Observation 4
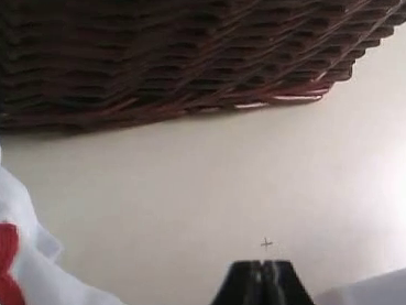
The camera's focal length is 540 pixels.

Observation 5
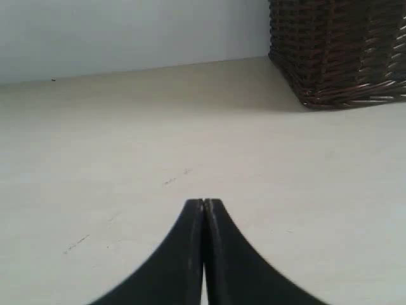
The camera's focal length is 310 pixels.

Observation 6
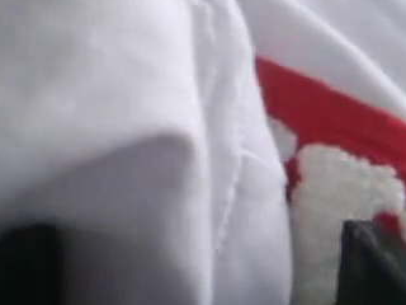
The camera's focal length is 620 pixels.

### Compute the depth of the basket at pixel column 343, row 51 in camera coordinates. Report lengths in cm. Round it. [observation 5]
41 cm

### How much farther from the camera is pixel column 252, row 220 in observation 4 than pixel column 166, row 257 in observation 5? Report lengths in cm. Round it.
29 cm

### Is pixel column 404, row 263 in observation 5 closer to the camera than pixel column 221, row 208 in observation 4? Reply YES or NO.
YES

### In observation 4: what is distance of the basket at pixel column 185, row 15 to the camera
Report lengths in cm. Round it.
25 cm

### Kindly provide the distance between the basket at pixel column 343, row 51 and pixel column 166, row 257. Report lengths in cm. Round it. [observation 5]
41 cm

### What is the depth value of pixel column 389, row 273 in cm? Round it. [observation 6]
10 cm

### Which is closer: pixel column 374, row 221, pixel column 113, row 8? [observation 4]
pixel column 113, row 8

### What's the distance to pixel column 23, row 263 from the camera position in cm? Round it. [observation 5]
30 cm

